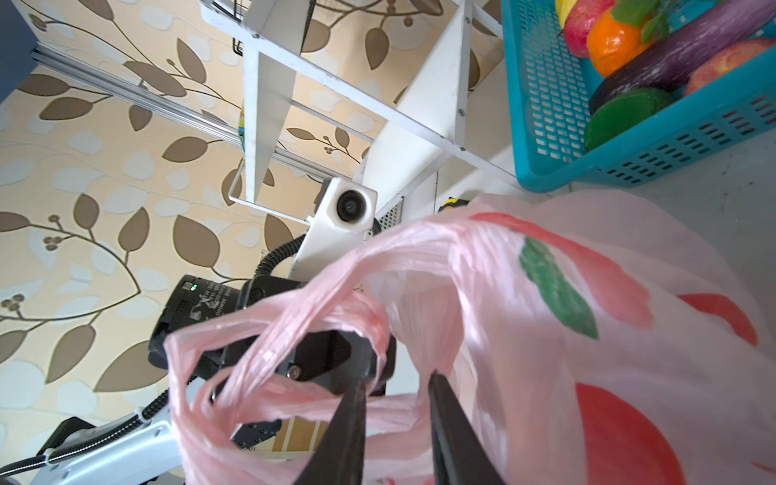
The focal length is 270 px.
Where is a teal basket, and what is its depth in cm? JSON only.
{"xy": [699, 123], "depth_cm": 14.2}
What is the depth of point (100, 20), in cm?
60.3
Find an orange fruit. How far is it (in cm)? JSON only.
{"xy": [615, 44], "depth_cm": 25.0}
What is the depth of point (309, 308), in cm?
10.5
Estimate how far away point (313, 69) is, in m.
0.192
